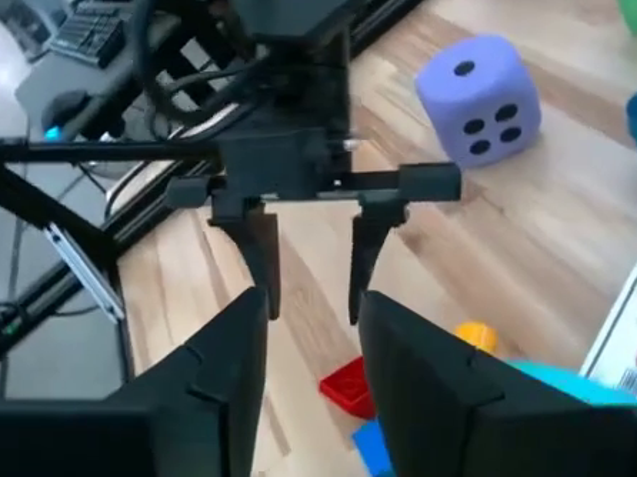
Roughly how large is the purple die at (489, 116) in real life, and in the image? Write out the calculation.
Physical span ≈ 10.6 cm
Edge pixels: (454, 44), (508, 156)
Span in pixels = √((508 - 454)² + (156 - 44)²) = 124 px
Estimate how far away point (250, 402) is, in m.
0.080
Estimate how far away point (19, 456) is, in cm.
3.6
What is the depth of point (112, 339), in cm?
58.3
